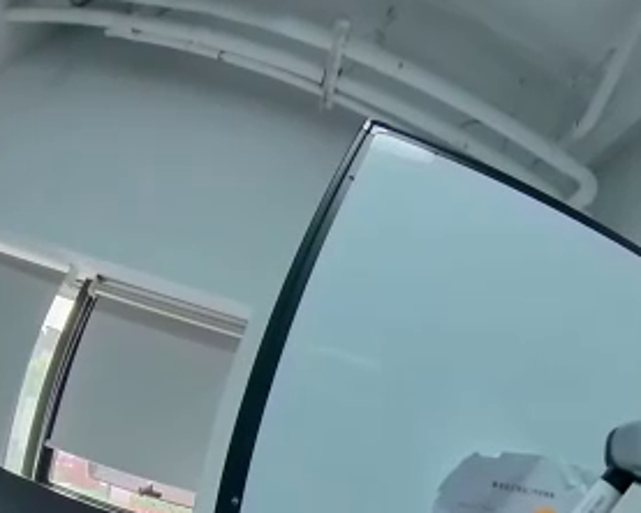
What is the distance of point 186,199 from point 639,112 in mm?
2210

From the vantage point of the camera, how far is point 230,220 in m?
1.56

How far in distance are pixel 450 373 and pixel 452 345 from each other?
2.9cm

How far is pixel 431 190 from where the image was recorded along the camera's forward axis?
42.1 centimetres

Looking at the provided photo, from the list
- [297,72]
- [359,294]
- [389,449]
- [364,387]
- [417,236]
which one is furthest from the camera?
[297,72]

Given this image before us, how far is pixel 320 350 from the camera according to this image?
31.6 centimetres

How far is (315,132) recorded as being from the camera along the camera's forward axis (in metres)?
1.82

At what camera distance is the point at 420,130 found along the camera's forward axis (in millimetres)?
1656

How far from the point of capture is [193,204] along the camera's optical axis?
5.214ft

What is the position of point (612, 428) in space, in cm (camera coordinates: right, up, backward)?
(30.9, -17.9, -25.7)

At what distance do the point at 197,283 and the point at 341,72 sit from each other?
1.04 meters

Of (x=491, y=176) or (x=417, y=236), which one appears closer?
(x=417, y=236)

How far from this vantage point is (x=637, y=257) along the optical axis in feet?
1.29

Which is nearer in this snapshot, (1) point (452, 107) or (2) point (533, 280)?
(2) point (533, 280)

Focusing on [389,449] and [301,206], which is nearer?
[389,449]

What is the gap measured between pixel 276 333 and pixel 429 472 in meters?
0.18

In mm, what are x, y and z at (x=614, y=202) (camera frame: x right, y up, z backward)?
(1566, 439, -1567)

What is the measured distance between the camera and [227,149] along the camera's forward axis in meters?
1.74

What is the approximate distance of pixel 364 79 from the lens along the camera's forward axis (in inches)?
64.41

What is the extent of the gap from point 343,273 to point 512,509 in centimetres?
28.3

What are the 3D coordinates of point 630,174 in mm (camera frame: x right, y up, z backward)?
(1645, 624, -1533)

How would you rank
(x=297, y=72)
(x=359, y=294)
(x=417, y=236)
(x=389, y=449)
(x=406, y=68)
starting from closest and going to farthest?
1. (x=389, y=449)
2. (x=359, y=294)
3. (x=417, y=236)
4. (x=406, y=68)
5. (x=297, y=72)

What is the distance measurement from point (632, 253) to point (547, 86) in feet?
6.57
